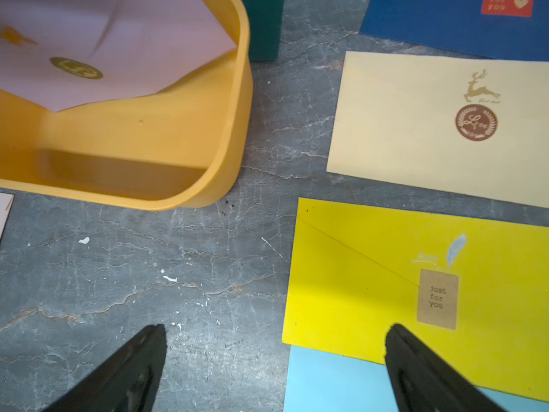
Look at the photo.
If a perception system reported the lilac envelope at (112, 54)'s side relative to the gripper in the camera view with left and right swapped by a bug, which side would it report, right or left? right
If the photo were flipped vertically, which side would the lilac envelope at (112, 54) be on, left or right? left
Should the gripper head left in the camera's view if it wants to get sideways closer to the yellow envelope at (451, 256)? no
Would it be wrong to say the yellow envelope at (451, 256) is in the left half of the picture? yes
